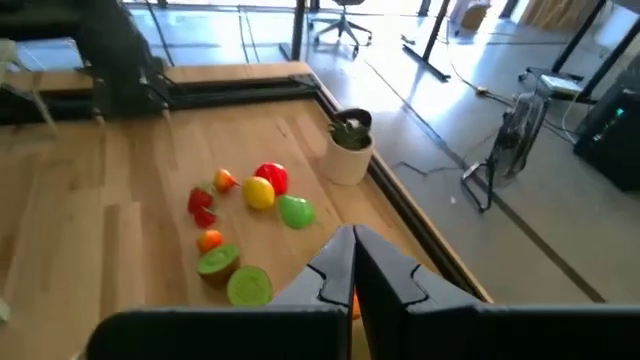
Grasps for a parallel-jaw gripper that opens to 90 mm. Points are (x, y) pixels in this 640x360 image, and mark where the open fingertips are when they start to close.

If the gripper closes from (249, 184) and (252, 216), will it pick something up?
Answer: Yes

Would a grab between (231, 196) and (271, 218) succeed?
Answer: No

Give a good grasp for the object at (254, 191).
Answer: [[237, 189], [279, 208]]

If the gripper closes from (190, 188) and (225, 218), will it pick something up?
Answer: Yes

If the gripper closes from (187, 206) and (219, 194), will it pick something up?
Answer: No

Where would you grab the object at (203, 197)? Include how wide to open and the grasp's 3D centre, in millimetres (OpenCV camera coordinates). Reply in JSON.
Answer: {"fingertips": [[179, 196], [234, 197]], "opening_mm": 76, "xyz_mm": [-173, 24, 471]}

